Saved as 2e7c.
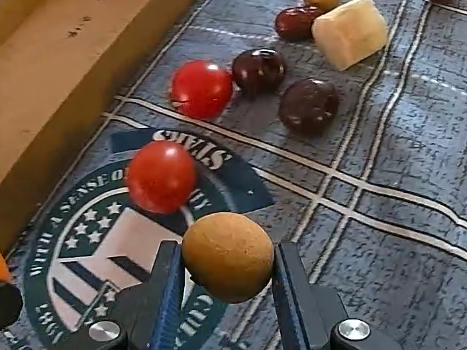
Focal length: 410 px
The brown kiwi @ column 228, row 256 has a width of 0.028 m.
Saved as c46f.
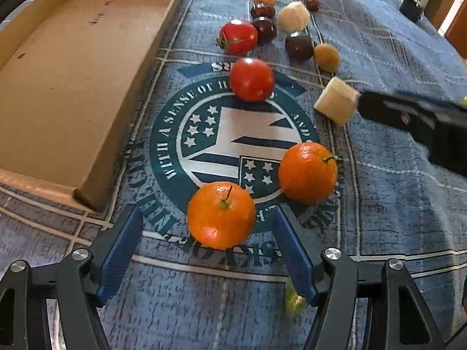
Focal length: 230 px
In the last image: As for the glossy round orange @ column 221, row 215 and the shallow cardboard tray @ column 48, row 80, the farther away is the shallow cardboard tray.
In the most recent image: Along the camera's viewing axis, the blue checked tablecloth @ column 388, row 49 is 0.233 m out.
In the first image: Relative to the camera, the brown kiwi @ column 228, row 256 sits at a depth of 0.110 m.
